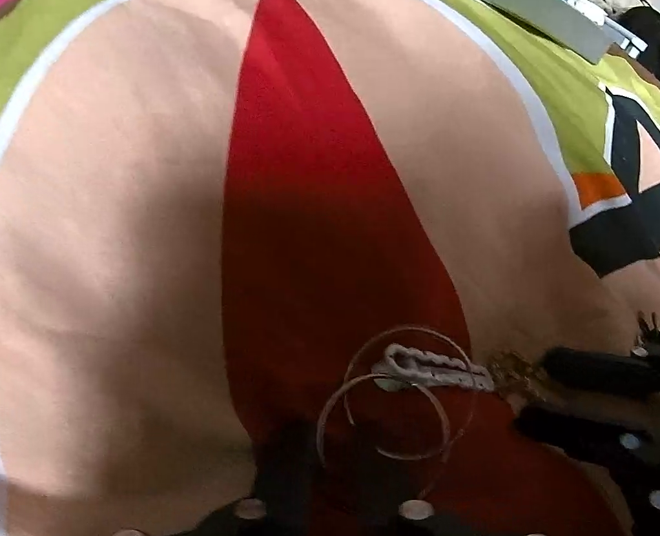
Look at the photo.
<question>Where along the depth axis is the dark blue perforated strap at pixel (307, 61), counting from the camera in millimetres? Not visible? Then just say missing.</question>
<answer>missing</answer>
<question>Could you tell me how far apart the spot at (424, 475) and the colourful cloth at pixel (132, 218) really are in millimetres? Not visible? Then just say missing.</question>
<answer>118</answer>
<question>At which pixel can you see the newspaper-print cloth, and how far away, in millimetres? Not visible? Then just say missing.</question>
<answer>missing</answer>
